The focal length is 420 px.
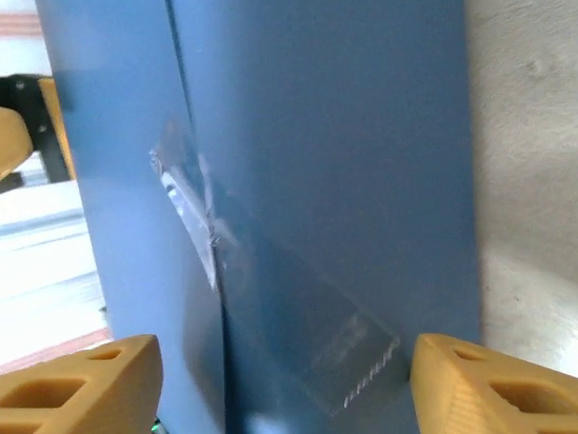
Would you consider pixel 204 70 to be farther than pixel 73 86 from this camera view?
No

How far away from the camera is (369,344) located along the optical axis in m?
0.093

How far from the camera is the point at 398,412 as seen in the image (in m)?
0.100

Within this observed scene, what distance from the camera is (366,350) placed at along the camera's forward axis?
9.2 centimetres

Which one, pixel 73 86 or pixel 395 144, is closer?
pixel 395 144

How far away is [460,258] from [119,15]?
10.2 cm

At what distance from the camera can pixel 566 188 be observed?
0.095 meters

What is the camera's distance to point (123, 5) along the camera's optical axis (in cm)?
8.9

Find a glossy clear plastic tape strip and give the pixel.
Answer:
[287, 301]

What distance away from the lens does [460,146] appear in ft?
0.332

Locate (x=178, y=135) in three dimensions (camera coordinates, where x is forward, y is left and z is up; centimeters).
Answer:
(8.3, 2.2, 1.6)

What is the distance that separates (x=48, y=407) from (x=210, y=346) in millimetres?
33

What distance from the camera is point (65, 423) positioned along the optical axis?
0.059m

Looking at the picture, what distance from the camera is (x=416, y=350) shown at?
9.3cm

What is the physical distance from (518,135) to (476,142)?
1.1cm

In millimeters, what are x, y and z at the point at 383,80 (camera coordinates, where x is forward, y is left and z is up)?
(85, -20, 28)

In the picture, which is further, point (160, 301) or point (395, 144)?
point (160, 301)
